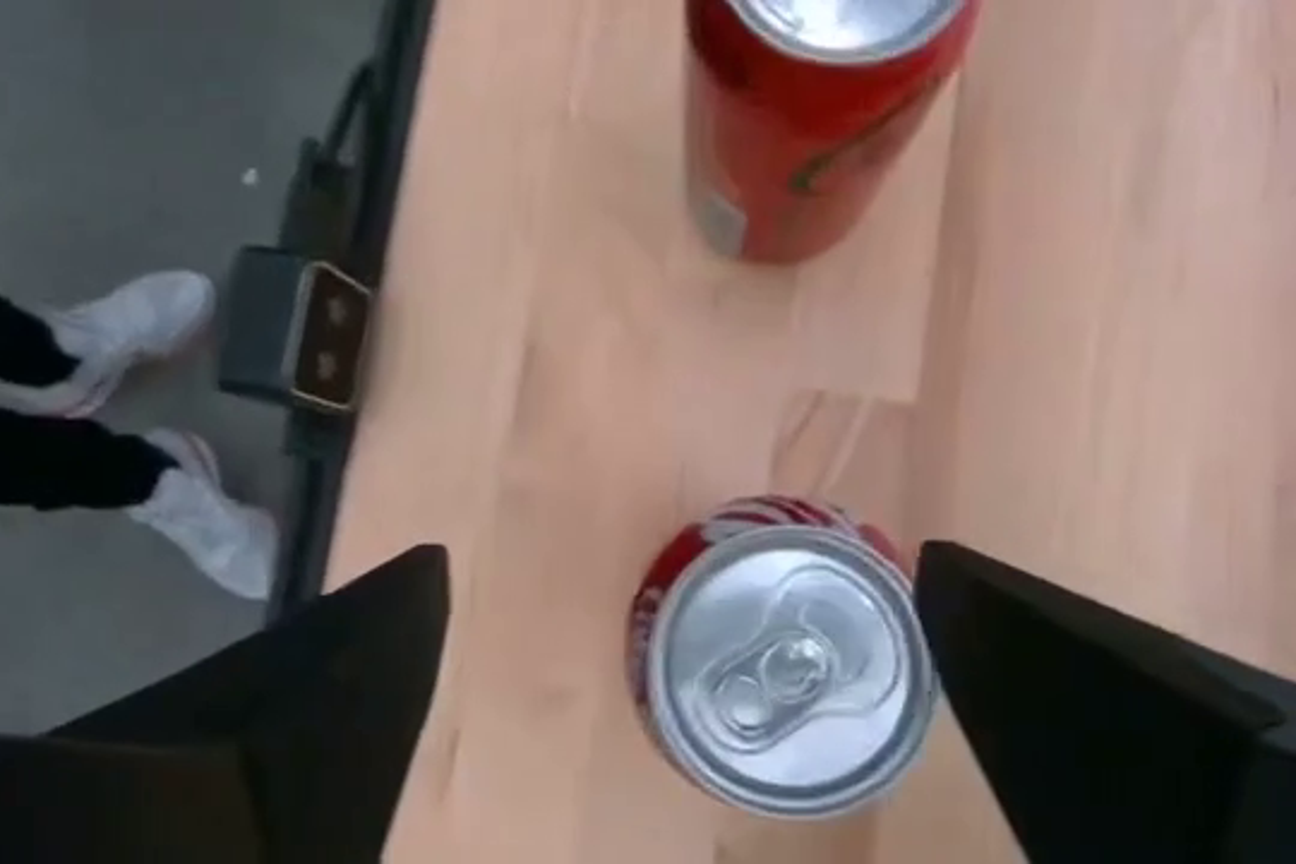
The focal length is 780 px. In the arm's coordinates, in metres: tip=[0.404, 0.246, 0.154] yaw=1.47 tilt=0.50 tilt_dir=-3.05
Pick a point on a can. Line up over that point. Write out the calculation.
Can: at (781, 663)
Going straight down, the gripper lands at: (693, 561)
Gap right in the image: about 0.016 m
Gap up in the image: about -0.019 m
Image right, in the arm's axes = (cos(yaw), sin(yaw)) = (cos(1.47), sin(1.47)) = (0.101, 0.995)
Image up, in the arm's axes = (-sin(yaw), cos(yaw)) = (-0.995, 0.101)
Move = gap right * image right + gap up * image up = 0.016 * (0.101, 0.995) + (-0.019) * (-0.995, 0.101) = (0.021, 0.014) m
Goal = tip + move = (0.404, 0.246) + (0.021, 0.014) = (0.425, 0.260) m
Distance to move = sqrt(0.021^2 + 0.014^2) = 0.025 m
Lined up already (within 0.02 m)? 0.025 >= 0.02, so no
